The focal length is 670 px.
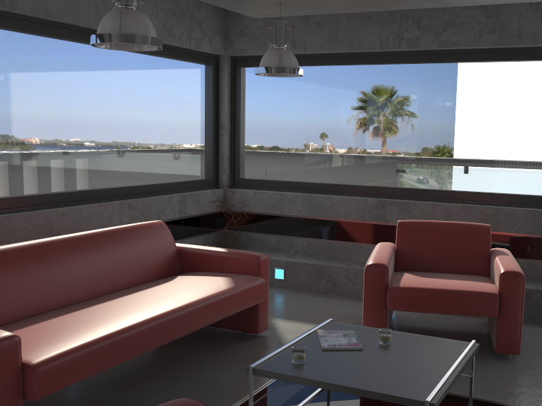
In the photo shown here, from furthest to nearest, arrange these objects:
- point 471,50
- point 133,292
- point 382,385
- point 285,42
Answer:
point 471,50 → point 285,42 → point 133,292 → point 382,385

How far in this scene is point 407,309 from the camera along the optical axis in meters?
4.85

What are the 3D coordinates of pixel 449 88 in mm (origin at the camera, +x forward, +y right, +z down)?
(6525, 1768, -1136)

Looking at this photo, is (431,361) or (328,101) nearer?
(431,361)

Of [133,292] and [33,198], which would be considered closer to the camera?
[133,292]

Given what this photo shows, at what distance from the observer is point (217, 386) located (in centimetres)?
429

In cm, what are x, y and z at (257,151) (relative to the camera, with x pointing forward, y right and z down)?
(765, -16, -59)

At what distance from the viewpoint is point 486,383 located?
4333mm

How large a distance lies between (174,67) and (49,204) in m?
2.16

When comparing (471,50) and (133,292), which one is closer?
(133,292)

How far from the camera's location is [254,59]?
7498mm

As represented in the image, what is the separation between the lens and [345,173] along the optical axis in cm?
714

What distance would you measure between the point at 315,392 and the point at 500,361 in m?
1.53

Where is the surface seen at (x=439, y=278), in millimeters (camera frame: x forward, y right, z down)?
(5158, 1327, 594)

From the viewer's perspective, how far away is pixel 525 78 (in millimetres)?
6170

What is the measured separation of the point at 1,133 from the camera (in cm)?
520

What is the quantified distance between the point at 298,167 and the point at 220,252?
2.30 m

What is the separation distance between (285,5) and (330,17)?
5.11 ft

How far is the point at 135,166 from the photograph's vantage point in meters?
6.55

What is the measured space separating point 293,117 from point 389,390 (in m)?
4.66

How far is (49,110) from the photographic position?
5.59m

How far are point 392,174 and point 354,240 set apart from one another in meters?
0.80

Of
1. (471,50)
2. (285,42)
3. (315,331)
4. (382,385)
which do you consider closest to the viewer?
(382,385)
